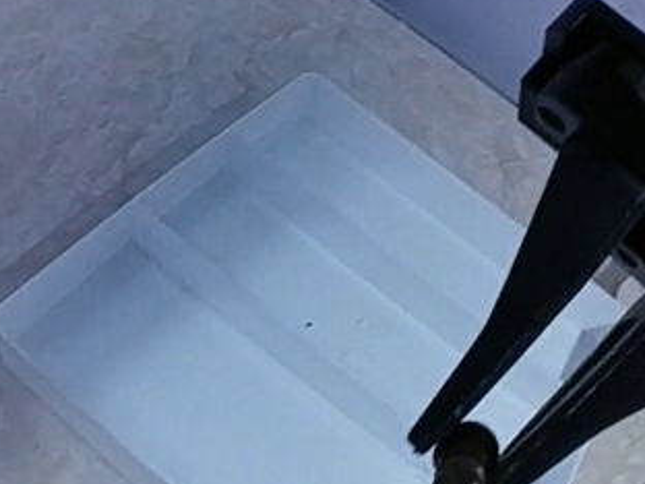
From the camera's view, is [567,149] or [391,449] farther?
[391,449]

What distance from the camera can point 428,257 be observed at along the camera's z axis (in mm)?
451

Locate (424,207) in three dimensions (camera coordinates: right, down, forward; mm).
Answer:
(67, -22, 474)

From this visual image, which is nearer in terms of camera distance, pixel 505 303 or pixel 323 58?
pixel 505 303

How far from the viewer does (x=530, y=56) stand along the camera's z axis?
645 mm

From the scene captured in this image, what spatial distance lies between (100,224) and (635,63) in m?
0.311

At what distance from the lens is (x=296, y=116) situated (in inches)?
19.12

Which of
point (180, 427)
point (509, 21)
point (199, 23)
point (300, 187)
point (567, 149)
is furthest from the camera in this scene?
point (509, 21)

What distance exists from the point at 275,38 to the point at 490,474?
17.46 inches

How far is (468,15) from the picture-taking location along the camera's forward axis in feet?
2.157

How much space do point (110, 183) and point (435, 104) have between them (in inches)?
10.39

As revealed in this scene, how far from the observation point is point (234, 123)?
1.537ft

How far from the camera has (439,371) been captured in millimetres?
403

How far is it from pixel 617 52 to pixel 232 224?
296 mm

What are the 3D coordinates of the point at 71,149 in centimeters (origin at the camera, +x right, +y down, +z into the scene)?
(-14.9, -5.4, 41.3)

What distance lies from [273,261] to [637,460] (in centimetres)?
25.6

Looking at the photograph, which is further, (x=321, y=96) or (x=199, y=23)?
(x=199, y=23)

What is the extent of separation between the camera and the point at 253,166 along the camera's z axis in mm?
449

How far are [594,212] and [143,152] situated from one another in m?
0.334

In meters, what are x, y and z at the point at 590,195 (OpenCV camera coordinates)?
(0.054, -0.009, 0.142)

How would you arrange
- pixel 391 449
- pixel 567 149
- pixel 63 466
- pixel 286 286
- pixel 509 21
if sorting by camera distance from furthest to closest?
pixel 509 21 > pixel 286 286 > pixel 391 449 > pixel 63 466 > pixel 567 149

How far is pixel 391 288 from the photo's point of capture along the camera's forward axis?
0.428m

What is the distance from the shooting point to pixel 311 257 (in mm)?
422
